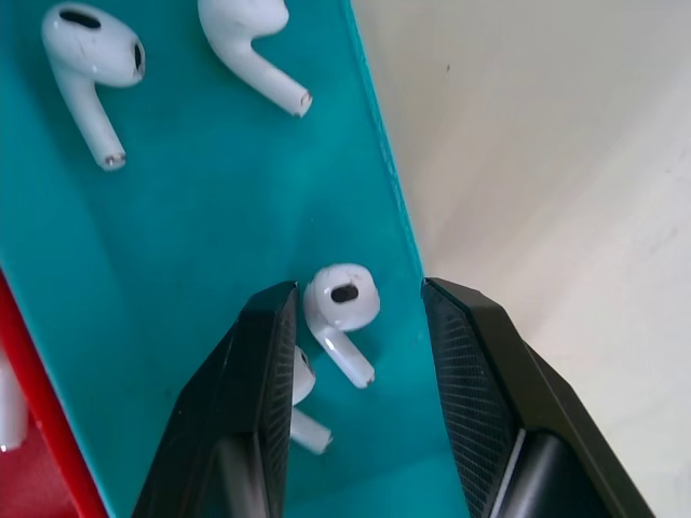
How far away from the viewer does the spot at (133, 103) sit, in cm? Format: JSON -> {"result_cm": 10.2}
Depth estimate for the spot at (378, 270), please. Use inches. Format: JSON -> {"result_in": 4.7}
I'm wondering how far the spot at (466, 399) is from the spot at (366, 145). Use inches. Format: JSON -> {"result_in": 2.8}
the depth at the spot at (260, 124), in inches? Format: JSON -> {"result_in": 4.2}
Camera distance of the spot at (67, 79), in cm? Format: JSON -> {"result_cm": 9.3}
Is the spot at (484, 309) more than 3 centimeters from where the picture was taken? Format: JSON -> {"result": true}
